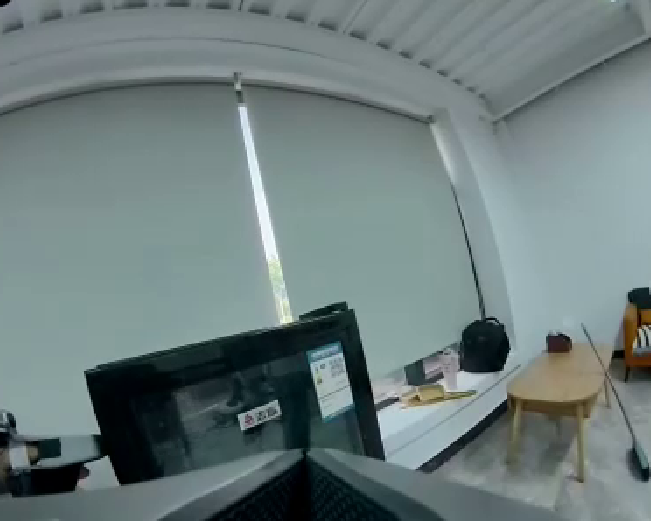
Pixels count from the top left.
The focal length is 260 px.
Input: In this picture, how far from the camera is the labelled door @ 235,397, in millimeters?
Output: about 298 mm
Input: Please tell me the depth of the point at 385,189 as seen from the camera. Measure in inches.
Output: about 73.2 in
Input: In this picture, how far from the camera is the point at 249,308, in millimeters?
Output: about 1205 mm
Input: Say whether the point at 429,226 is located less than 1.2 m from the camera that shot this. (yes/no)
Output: no
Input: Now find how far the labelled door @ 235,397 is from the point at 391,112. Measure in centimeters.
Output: about 247.1 cm
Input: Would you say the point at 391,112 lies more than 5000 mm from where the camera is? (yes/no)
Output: no
